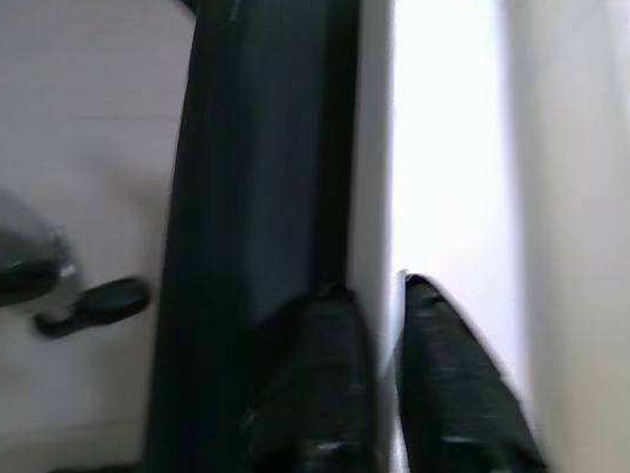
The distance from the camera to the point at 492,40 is 205 millimeters.
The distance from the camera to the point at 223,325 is 132 millimeters.
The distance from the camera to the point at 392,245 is 90 millimeters.
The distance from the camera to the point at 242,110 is 152 millimeters.
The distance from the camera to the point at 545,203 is 181 millimeters.
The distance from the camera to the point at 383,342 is 82 millimeters.
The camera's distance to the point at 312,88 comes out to 159 millimeters.
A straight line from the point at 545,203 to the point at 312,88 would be 99 millimeters long.
